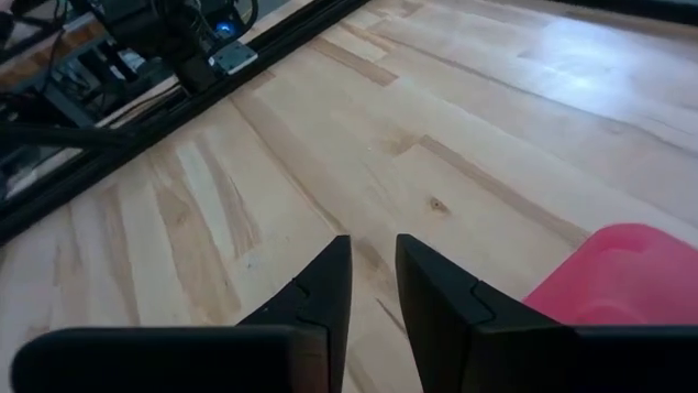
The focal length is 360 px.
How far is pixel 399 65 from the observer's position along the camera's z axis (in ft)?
1.380

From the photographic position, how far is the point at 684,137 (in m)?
0.252

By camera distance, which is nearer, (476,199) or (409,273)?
(409,273)

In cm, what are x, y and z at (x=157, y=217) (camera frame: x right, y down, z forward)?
(-21.3, 2.3, 39.6)

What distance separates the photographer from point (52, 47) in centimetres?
118.4

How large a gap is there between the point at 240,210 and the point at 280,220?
0.177ft

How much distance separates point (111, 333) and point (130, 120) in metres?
0.591

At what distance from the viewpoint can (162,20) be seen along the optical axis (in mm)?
421

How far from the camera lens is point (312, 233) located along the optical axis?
30.9 centimetres

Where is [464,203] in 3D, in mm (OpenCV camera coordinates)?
(90, 5, 278)

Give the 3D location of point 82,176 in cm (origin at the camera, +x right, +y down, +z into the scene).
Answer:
(-36.3, -2.7, 48.0)

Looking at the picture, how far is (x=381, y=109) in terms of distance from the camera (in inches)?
14.97

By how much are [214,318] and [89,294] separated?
16.5cm

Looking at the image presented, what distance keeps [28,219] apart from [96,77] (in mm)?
2705

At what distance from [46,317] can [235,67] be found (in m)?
0.371

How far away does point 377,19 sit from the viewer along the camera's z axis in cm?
51.1

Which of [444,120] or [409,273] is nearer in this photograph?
[409,273]

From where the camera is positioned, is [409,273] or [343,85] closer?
[409,273]

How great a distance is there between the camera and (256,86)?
0.507m

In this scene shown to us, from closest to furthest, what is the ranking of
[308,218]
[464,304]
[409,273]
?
[464,304]
[409,273]
[308,218]

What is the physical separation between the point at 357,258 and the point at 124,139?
1.300ft

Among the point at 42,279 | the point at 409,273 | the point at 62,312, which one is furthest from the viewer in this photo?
the point at 42,279

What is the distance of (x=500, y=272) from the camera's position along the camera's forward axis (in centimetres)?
23.7
